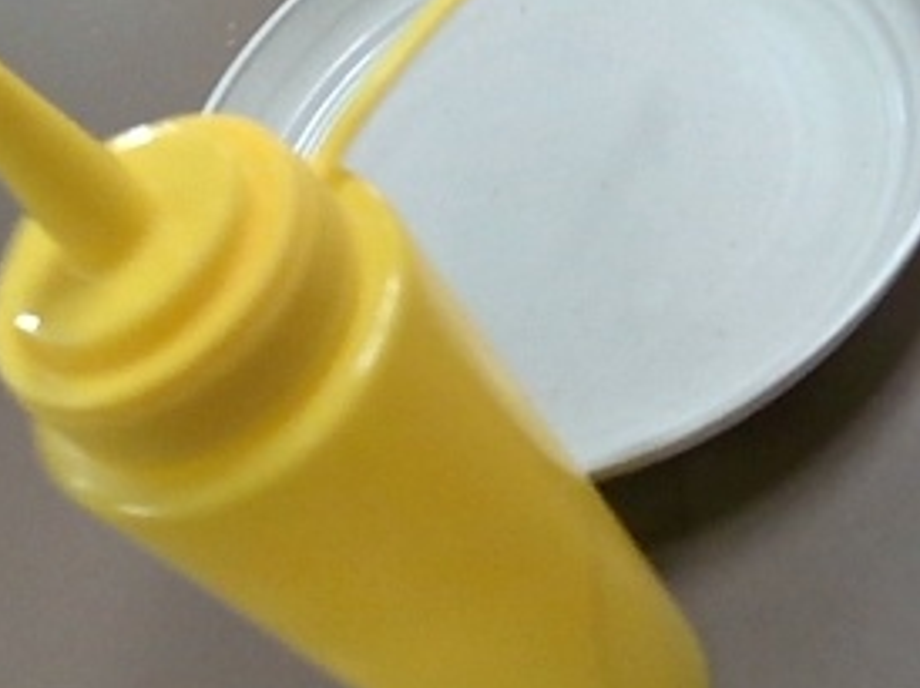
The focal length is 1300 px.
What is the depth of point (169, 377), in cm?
12.0
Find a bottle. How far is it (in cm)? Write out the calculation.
Location: (344, 461)
Edges: (174, 568), (409, 236)
Size in pixels = sqrt((409 - 174)^2 + (568 - 236)^2) = 407 px
Physical size: about 4.4 cm
Depth = focal length * physical size / size in pixels = 1300 * 4.4 / 407 = 14.1 cm
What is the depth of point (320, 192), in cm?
13.2
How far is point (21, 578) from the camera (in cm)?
31.8
